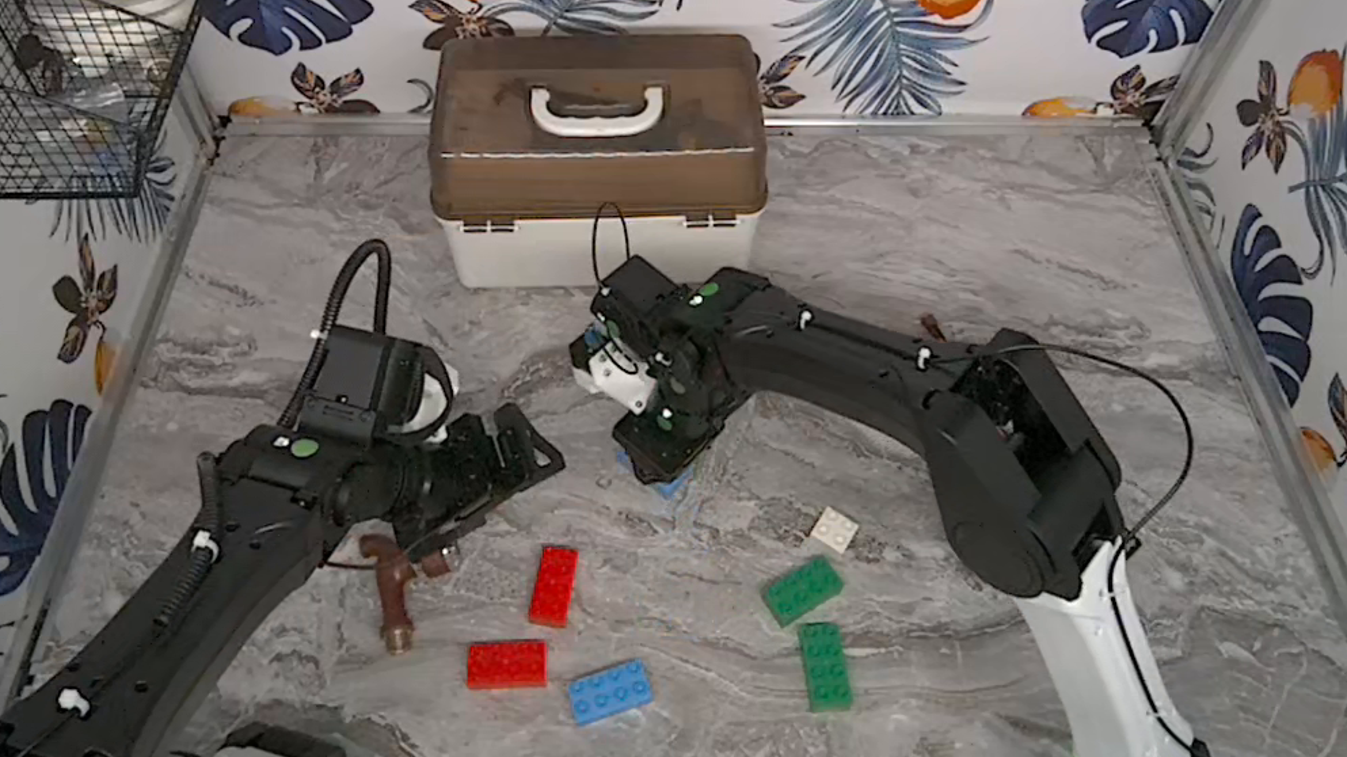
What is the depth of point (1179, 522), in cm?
92.2
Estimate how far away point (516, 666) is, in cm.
82.7
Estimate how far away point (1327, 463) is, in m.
1.00
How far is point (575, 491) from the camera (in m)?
0.94
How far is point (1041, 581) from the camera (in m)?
0.56
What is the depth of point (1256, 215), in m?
1.11
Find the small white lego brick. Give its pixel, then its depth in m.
(833, 528), 0.904 m
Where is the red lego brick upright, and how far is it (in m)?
(550, 593), 0.867 m
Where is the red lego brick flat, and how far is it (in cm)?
(489, 661), 83.2 cm
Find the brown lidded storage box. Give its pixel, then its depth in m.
(531, 182), 0.972 m
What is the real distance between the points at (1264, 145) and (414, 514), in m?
0.97
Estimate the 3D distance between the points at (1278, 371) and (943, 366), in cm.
69.9
